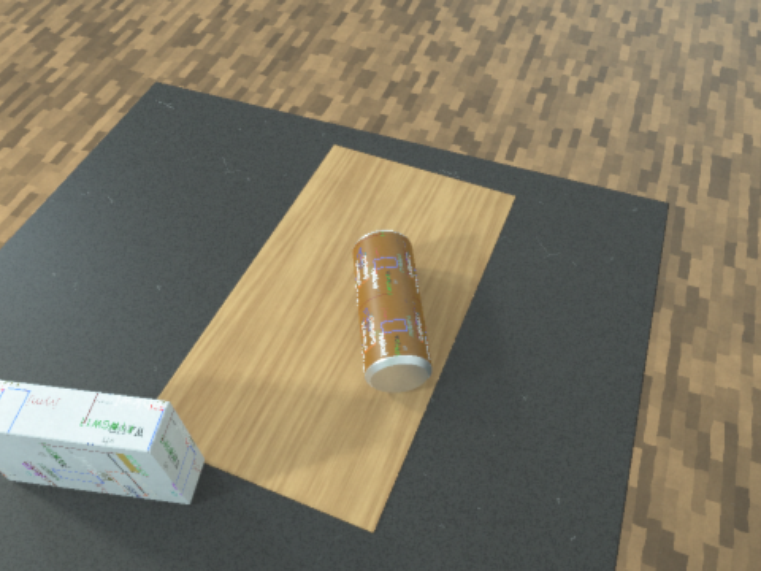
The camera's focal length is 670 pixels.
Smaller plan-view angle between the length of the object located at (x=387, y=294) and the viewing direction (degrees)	4°
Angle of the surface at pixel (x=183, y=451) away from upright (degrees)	0°
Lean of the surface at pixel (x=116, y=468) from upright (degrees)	0°
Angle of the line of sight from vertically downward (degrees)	37°
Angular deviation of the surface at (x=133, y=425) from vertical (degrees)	90°
